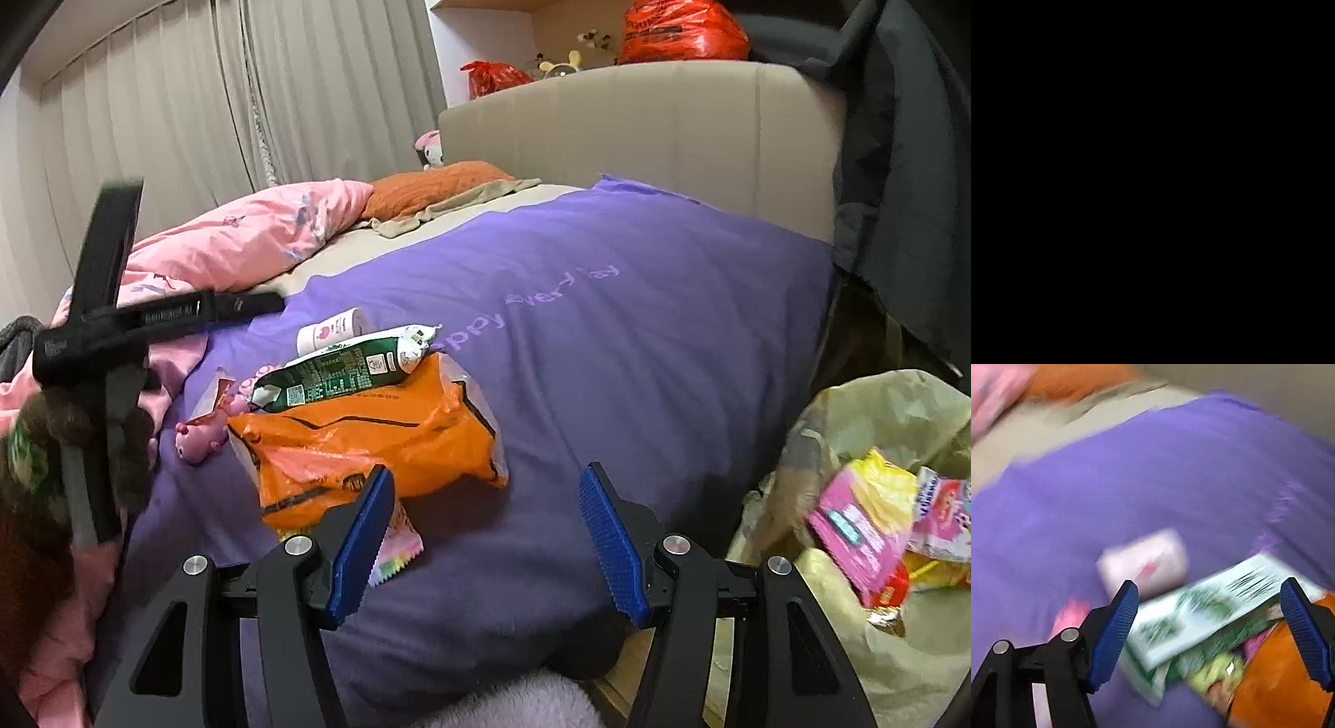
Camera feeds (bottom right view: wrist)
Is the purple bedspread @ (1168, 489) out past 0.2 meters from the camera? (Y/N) Y
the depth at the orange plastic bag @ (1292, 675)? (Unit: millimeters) about 130 millimeters
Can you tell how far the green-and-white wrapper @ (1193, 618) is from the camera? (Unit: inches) about 6.7 inches
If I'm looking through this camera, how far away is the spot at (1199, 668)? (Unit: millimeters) about 170 millimeters
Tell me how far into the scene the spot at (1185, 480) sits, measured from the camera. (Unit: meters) about 0.359 meters
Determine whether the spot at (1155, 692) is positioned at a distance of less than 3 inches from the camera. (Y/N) N
